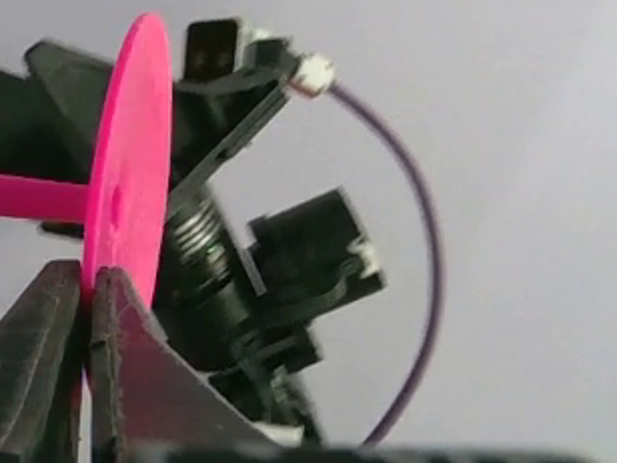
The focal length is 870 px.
In this picture, how far from the camera is the spot at (x=277, y=189) in cm? Tell me briefly.
The distance between the lens and the spot at (x=277, y=189) is 82.5 cm.

how far the spot at (x=175, y=119) from the spot at (x=235, y=109)
Give it in cm. Tell me briefly.
Measured point to point, the spot at (x=175, y=119) and the spot at (x=235, y=109) are 3.1 cm apart.

What is the distance between the camera and the spot at (x=15, y=153) in cm? Tell me briefly.
The depth of the spot at (x=15, y=153) is 39.4 cm.

Tell me the distance from the viewpoint to the spot at (x=175, y=119). Give it in cm. Tell me briefly.
From the viewpoint of this photo, the spot at (x=175, y=119) is 36.6 cm away.

